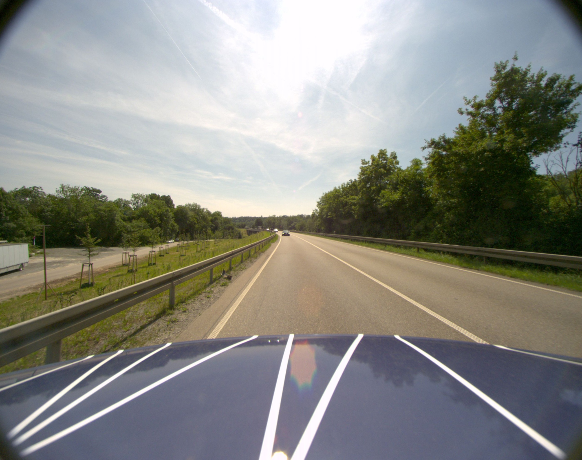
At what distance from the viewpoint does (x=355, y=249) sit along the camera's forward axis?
15884mm

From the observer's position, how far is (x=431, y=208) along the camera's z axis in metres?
15.9

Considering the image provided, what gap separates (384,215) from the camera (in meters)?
21.6

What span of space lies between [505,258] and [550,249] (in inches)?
109

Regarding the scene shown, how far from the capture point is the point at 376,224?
2357cm

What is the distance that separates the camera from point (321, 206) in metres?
49.8

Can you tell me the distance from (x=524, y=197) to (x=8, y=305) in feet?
91.5

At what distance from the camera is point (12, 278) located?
20348 mm

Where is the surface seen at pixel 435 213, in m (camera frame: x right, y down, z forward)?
(10.63, -1.43, 15.21)

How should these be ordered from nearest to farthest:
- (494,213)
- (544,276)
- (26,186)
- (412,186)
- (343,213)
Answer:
(544,276)
(494,213)
(412,186)
(343,213)
(26,186)

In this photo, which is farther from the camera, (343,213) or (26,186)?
(26,186)

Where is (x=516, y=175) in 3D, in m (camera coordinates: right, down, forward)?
(9.85, -2.47, 8.97)

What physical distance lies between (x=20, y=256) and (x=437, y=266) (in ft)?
133

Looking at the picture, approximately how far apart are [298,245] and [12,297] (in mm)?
22033

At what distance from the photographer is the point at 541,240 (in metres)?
8.19

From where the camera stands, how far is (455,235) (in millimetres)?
12073

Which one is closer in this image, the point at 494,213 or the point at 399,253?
the point at 494,213

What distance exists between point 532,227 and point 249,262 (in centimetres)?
1250

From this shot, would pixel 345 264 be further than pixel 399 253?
No

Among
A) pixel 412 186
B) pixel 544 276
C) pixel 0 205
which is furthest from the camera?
pixel 0 205

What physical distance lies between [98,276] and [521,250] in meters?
33.3

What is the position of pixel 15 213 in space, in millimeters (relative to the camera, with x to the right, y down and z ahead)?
(-51143, -3572, 37808)

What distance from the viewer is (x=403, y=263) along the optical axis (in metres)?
9.57
